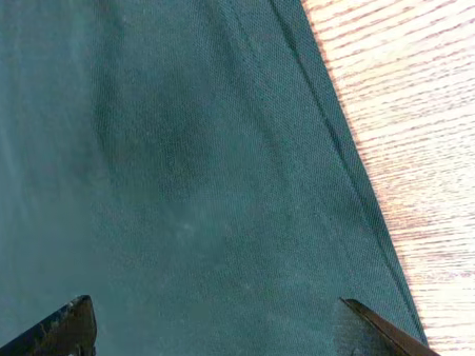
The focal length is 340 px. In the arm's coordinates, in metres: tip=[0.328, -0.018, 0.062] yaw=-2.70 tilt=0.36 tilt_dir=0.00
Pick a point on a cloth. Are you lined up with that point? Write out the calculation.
Cloth: at (127, 169)
Going straight down, the gripper lands at: (273, 221)
Offset right in the image: about -0.080 m
Offset up in the image: about 0.020 m
Image right, in the arm's axes = (cos(yaw), sin(yaw)) = (cos(-2.70), sin(-2.70)) = (-0.904, -0.427)
Image up, in the arm's axes = (-sin(yaw), cos(yaw)) = (0.427, -0.904)
Move = offset right * image right + offset up * image up = -0.080 * (-0.904, -0.427) + 0.020 * (0.427, -0.904) = (0.081, 0.016) m
New position = tip + move = (0.328, -0.018) + (0.081, 0.016) = (0.409, -0.002) m
Length of the move = sqrt(0.081^2 + 0.016^2) = 0.083 m
Lined up (within 0.02 m)? 0.083 >= 0.02, so no
